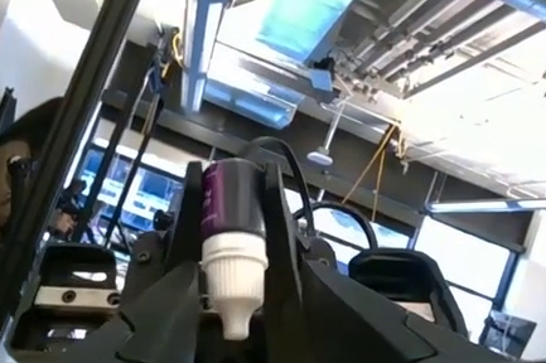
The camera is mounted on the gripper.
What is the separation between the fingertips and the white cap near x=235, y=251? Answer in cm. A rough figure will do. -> 1
